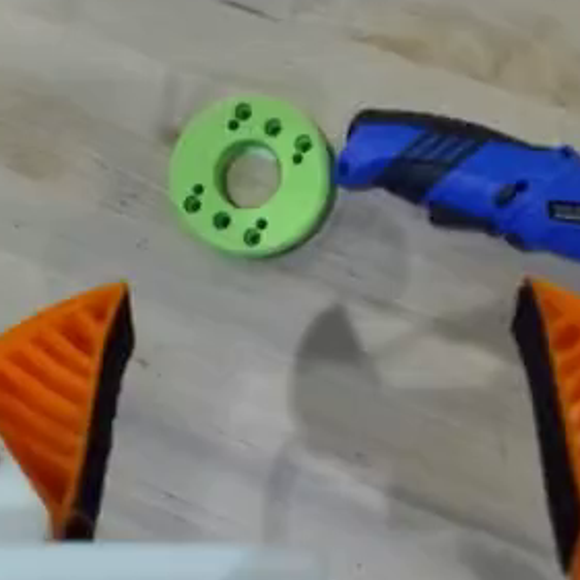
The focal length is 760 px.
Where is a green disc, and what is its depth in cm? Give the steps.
Pixel: (244, 122)
Edges: (250, 95), (250, 256)
Size in the image = 256 - 95 = 161 px
Actual size ≈ 8.8 cm
Distance = focal length * actual size / size in the image = 760 * 8.8 / 161 = 41.5 cm
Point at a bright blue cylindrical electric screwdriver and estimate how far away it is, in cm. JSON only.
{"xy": [504, 188], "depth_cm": 36.6}
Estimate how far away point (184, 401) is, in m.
0.423
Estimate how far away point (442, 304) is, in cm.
40.6
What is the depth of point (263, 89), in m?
0.431
